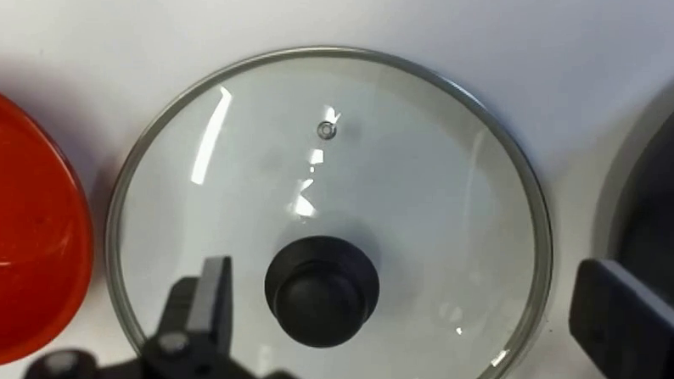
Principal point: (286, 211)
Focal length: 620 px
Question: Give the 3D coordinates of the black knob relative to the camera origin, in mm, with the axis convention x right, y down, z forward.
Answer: 20, 38, 305

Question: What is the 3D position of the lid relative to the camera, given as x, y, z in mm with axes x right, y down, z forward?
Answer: 24, -22, 340

